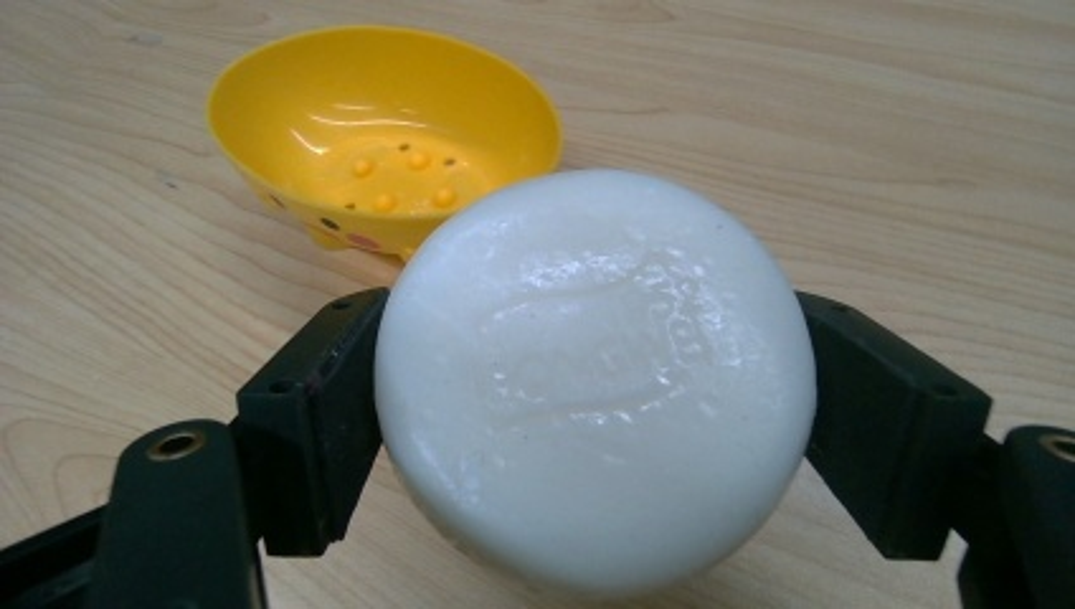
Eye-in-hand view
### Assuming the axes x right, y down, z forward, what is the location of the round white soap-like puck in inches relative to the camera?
0.3, 0.3, 2.9

